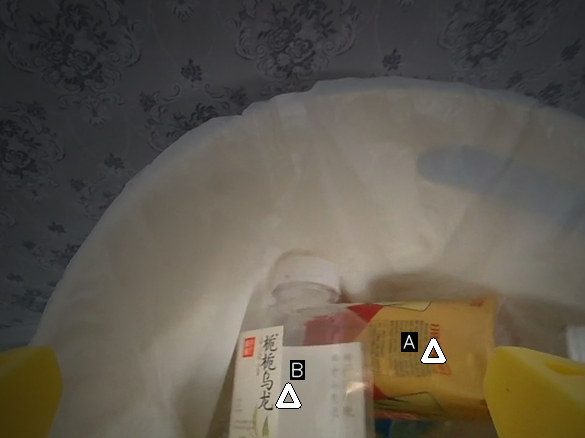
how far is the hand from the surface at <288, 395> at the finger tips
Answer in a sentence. The fingertips are 136 mm from the surface at <288, 395>.
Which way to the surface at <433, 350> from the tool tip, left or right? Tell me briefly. Right, that's it.
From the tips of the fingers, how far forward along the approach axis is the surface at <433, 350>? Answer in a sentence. That'd be 105 mm.
